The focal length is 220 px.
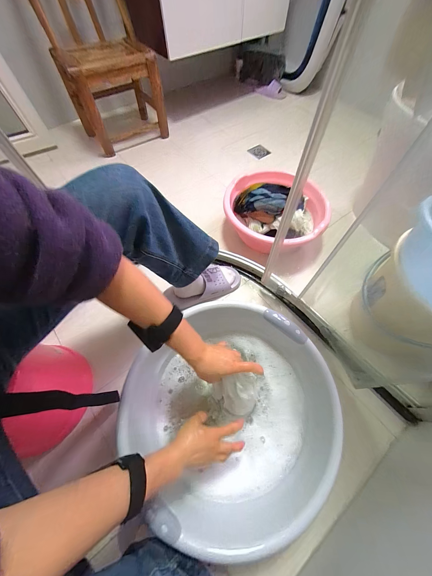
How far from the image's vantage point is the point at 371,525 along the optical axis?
1.479 feet

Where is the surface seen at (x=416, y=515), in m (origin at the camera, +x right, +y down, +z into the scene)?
(0.400, 0.452, 0.421)

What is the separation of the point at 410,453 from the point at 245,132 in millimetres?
1531

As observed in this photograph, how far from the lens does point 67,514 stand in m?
0.24

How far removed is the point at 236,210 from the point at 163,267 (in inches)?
19.17

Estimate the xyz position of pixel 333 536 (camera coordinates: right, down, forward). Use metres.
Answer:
(0.262, 0.554, 0.480)

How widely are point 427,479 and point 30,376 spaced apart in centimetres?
91.1

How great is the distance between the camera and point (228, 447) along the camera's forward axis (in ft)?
1.36

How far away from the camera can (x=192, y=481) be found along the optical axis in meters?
0.47

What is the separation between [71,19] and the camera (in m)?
0.96

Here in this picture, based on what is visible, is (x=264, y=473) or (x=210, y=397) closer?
(x=264, y=473)

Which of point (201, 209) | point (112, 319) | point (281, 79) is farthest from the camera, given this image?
point (281, 79)

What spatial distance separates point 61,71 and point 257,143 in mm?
980

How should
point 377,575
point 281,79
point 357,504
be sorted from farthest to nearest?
point 281,79 → point 357,504 → point 377,575

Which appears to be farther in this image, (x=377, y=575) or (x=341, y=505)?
(x=341, y=505)

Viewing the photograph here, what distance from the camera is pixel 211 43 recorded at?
42.98 inches

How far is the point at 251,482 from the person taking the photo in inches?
18.20

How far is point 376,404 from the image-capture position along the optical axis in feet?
1.97

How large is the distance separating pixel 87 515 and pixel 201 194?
1.29m

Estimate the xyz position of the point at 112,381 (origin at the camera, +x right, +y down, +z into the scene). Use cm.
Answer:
(-29.2, 26.4, 62.8)

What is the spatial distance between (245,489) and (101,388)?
17.15 inches

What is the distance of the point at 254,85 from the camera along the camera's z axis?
5.253 feet

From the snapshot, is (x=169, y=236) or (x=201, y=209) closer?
(x=169, y=236)
